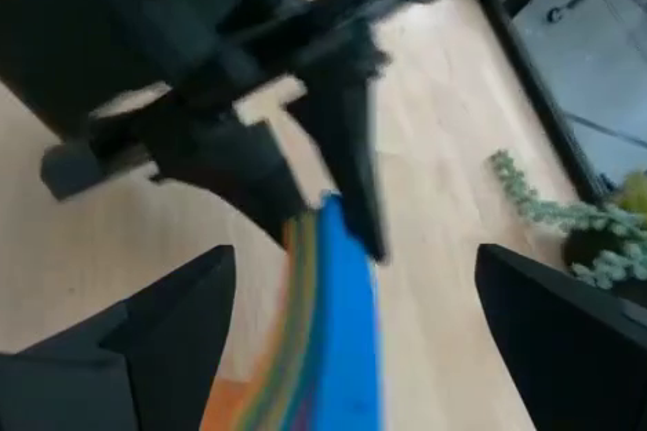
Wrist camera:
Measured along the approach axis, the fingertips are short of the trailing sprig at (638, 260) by 0.167 m.
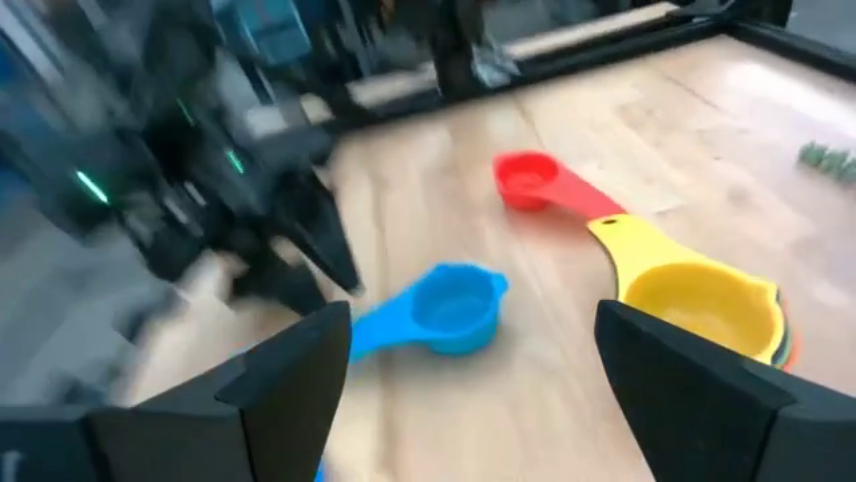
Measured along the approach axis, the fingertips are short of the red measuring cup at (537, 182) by 0.298 m.
